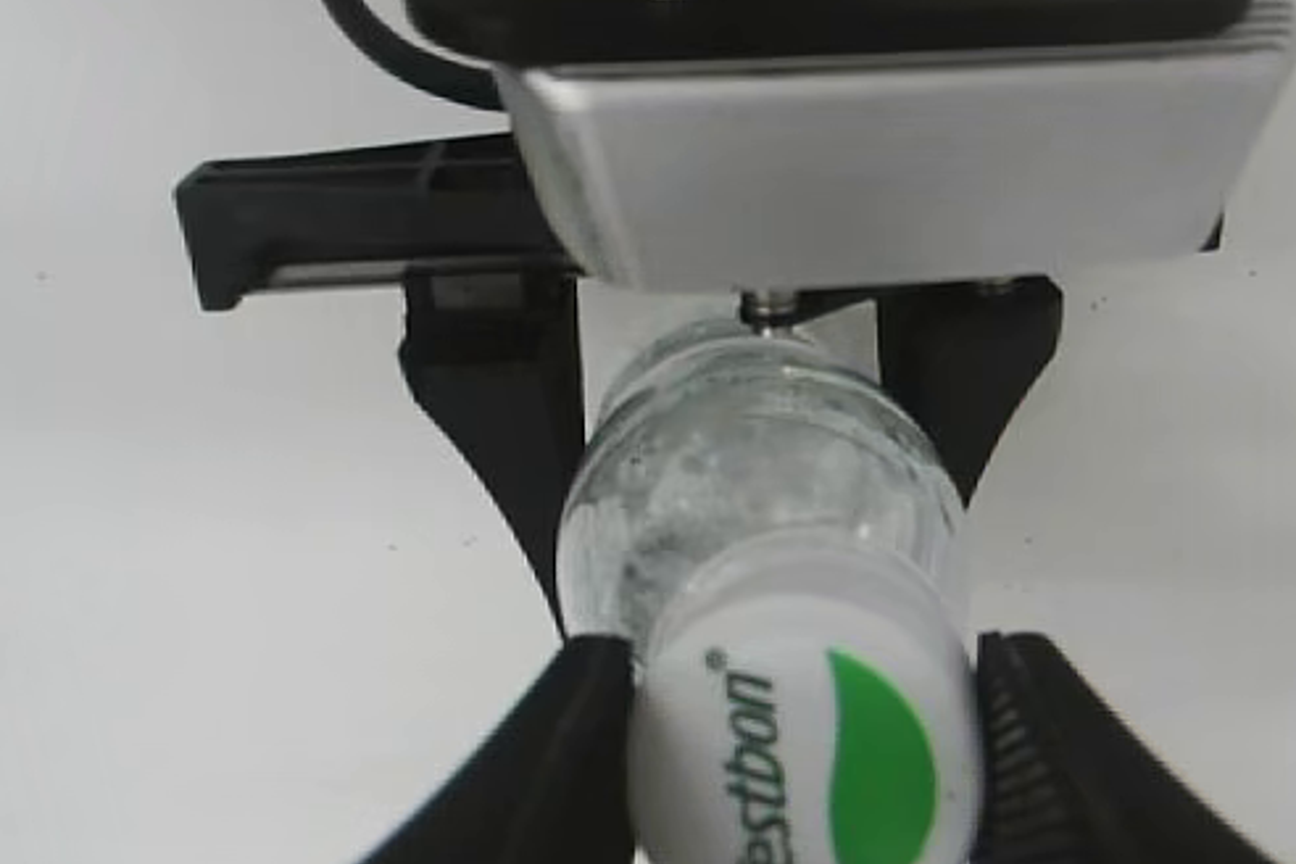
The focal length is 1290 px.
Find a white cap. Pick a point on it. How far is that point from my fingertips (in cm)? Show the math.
Where the fingertips would meet: pixel (809, 730), depth ≈ 12.1 cm
White cap: pixel (804, 773), depth ≈ 9.9 cm
Ahead = object depth − fingertip depth = 9.9 − 12.1 = -2.2 cm
Right of the fingertips ≈ 0.0 cm
Down from the fingertips ≈ -0.1 cm
Total distance = √(ahead² + right² + down²) = √((-2.2)² + 0.0² + (-0.1)²) = 2.2 cm
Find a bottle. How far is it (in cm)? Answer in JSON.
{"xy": [765, 620], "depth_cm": 10.2}
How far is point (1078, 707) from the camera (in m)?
0.101
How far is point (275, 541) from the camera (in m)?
0.285
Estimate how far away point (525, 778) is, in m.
0.091
